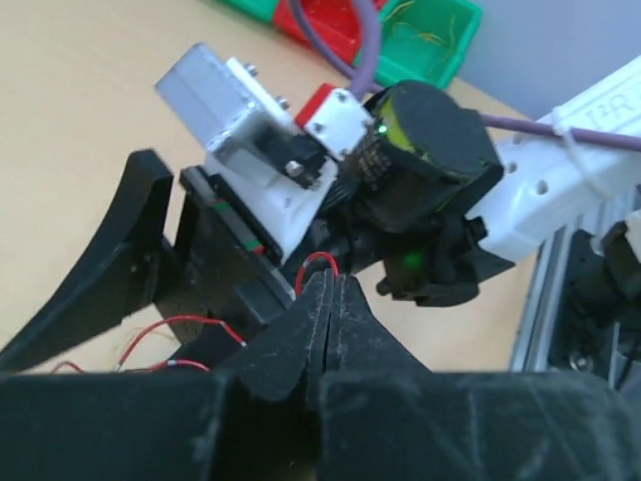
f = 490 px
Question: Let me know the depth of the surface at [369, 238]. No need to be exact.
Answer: about 26 cm

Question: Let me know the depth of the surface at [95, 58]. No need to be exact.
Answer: about 57 cm

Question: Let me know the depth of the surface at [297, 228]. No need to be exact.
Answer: about 20 cm

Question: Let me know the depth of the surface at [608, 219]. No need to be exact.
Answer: about 64 cm

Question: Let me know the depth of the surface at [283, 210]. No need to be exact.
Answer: about 20 cm

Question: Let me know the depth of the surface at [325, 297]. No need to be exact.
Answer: about 12 cm

